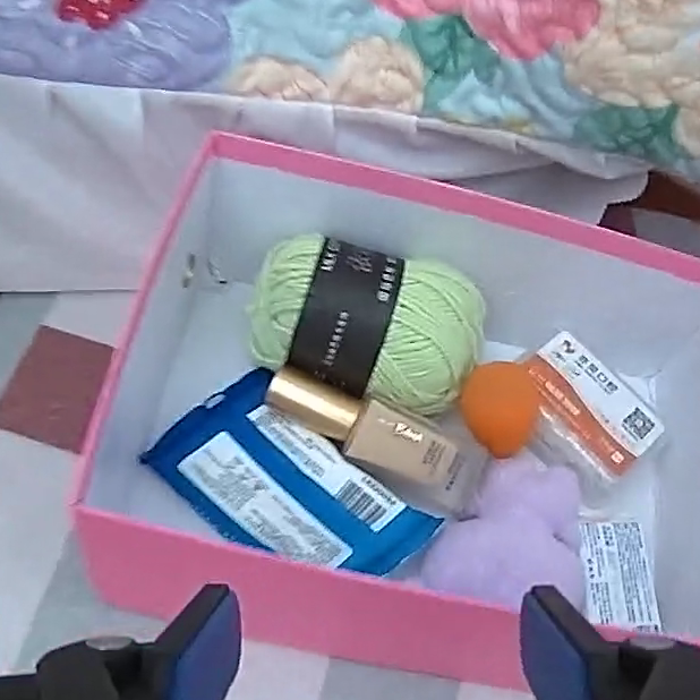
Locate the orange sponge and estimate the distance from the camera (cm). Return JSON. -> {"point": [506, 404], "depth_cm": 41.9}
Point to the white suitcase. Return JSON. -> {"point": null}
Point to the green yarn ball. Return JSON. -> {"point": [365, 314]}
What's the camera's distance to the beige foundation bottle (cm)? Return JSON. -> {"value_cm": 40.4}
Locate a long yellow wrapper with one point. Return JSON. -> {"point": null}
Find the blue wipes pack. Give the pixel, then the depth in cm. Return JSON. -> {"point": [274, 491], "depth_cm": 39.8}
